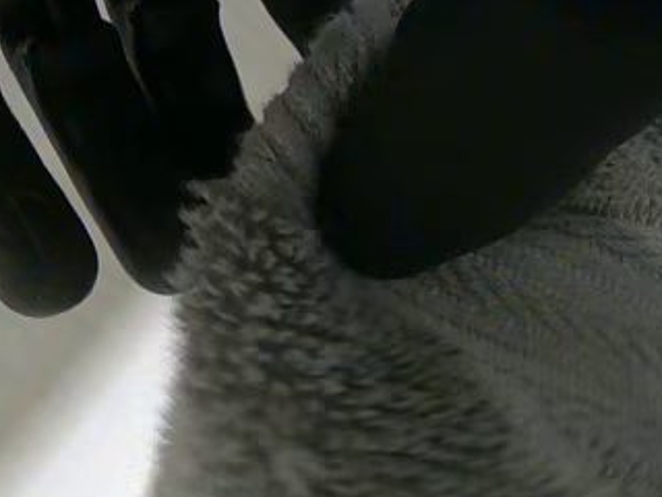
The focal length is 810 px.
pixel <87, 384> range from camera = 60.5 centimetres
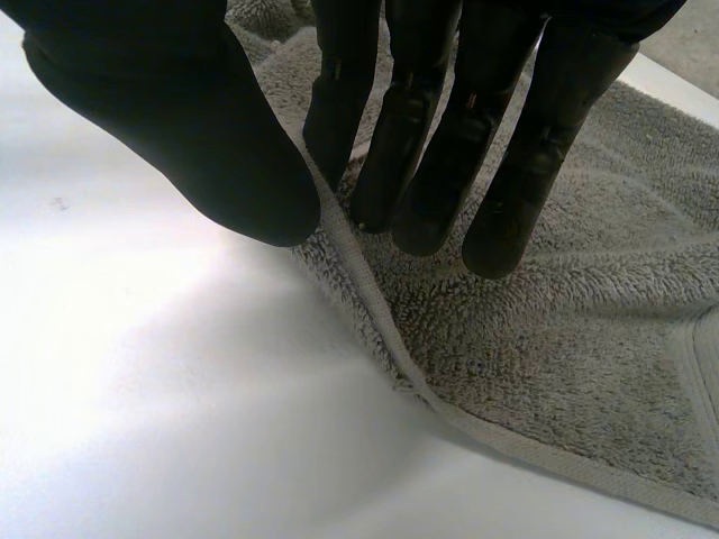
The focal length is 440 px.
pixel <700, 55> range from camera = 57.9 centimetres
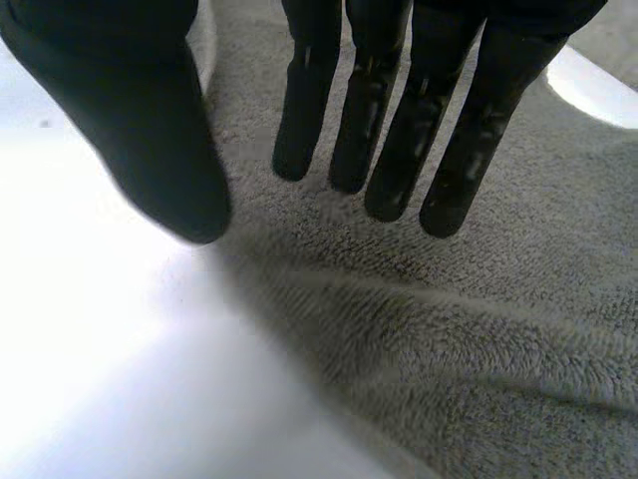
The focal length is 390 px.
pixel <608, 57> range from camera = 54.9 centimetres
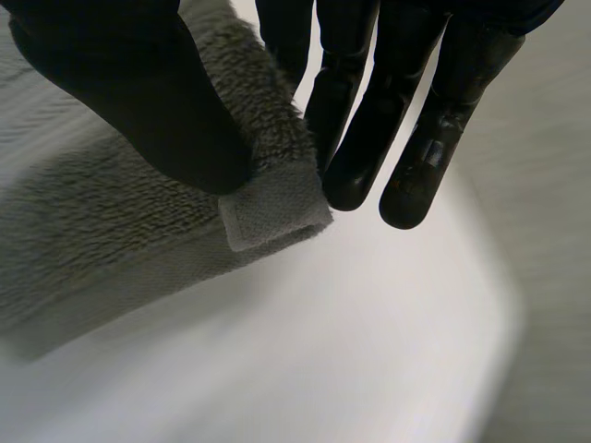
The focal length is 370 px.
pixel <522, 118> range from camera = 52.7 centimetres
